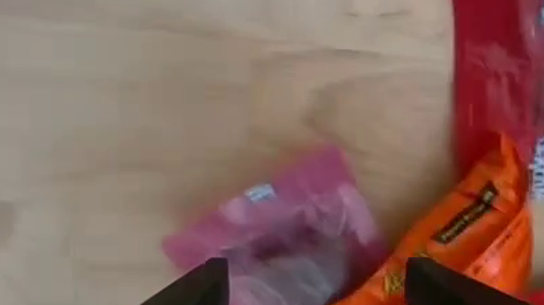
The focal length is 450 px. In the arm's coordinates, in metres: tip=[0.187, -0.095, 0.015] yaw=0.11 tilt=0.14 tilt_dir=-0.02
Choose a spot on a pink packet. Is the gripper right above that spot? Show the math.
Pink packet: pixel (278, 246)
Going straight down, the gripper lands at: (298, 237)
Error right in the picture ≈ -0.005 m
Error up in the picture ≈ -0.003 m
Picture right, in the arm's axes = (cos(yaw), sin(yaw)) = (cos(0.11), sin(0.11)) = (0.994, 0.110)
Picture up, in the arm's axes = (-sin(yaw), cos(yaw)) = (-0.110, 0.994)
Move = error right · picture right + error up · picture up = -0.005 · (0.994, 0.110) + (-0.003) · (-0.110, 0.994) = (-0.005, -0.004) m
Goal = tip + move = (0.187, -0.095) + (-0.005, -0.004) = (0.182, -0.099) m
Length of the move = √((-0.005)² + (-0.004)²) = 0.006 m
Lined up (within 0.02 m)? 0.006 < 0.02, so yes
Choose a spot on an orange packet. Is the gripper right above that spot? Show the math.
Orange packet: pixel (450, 246)
Going straight down, the gripper lands at: (298, 237)
Error right in the picture ≈ 0.041 m
Error up in the picture ≈ 0.000 m
Picture right, in the arm's axes = (cos(yaw), sin(yaw)) = (cos(0.11), sin(0.11)) = (0.994, 0.110)
Picture up, in the arm's axes = (-sin(yaw), cos(yaw)) = (-0.110, 0.994)
Move = error right · picture right + error up · picture up = 0.041 · (0.994, 0.110) + 0.000 · (-0.110, 0.994) = (0.041, 0.005) m
Goal = tip + move = (0.187, -0.095) + (0.041, 0.005) = (0.228, -0.090) m
Length of the move = √(0.041² + 0.005²) = 0.041 m
Lined up (within 0.02 m)? 0.041 ≥ 0.02, so no
